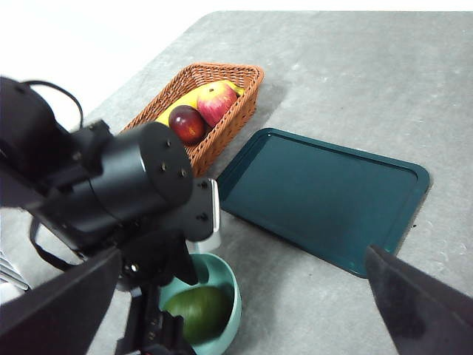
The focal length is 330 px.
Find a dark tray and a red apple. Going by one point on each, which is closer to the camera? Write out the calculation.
Dark tray: pixel (335, 200), depth ≈ 42.4 cm
Red apple: pixel (216, 99), depth ≈ 53.7 cm
Comparison: 42.4 < 53.7
Closer to the camera: dark tray
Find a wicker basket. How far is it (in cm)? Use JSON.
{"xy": [197, 74], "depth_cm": 66.1}
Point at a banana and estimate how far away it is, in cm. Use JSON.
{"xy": [189, 99], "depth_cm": 59.5}
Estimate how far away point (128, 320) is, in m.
0.256
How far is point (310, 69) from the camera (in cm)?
62.8
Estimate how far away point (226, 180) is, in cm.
50.7
